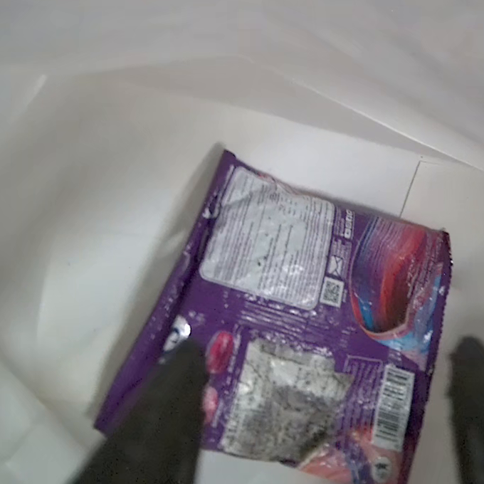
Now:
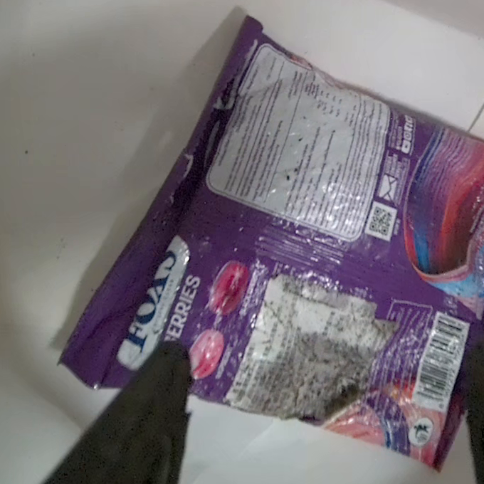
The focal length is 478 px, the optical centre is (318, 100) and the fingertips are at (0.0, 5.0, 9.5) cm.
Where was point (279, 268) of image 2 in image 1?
[256, 334]
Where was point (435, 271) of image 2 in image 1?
[380, 330]
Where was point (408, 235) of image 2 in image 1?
[354, 301]
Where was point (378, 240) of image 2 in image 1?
[331, 307]
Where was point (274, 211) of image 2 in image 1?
[250, 290]
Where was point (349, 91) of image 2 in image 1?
[302, 195]
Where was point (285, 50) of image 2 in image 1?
[254, 169]
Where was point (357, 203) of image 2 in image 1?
[313, 279]
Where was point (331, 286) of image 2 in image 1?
[297, 346]
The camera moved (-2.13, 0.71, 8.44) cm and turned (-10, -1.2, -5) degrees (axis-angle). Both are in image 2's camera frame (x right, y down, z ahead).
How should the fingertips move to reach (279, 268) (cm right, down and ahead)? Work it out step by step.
Same point in image 1: (256, 334)
Lens distortion: small, but non-square pixels can throw off triangulation
Depth by eye ≈ 20.4 cm
Right of the camera ≈ -1.7 cm
Down from the camera ≈ 6.7 cm
Offset = (right, down, depth) − fingertips = (-1.7, 6.7, 20.4) − (0.0, 5.0, 9.5) = (-1.7, 1.7, 10.9) cm
Between the fingers? no
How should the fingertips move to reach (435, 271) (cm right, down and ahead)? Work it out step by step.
Same point in image 1: (380, 330)
Lens distortion: small
Without the rotation = (380, 330) rotated by (10, 1.2, 5) degrees = (370, 239)
Parallax in x = 370 − 435 = -65 px
Pixels from centre = 370 − 318 = 52 px
Depth = (focal length × move right − pixels from centre × move ahead) / parallax = (478 × (-2.13) − 52 × 8.44) / (-65) = (-1018.14 − 438.88) / (-65) = -1457.02 / (-65) = 22.4 cm
Right of the camera ≈ 5.5 cm
Down from the camera ≈ 7.6 cm
Offset = (right, down, depth) − fingertips = (5.5, 7.6, 22.4) − (0.0, 5.0, 9.5) = (5.5, 2.6, 12.9) cm
Between the fingers? no
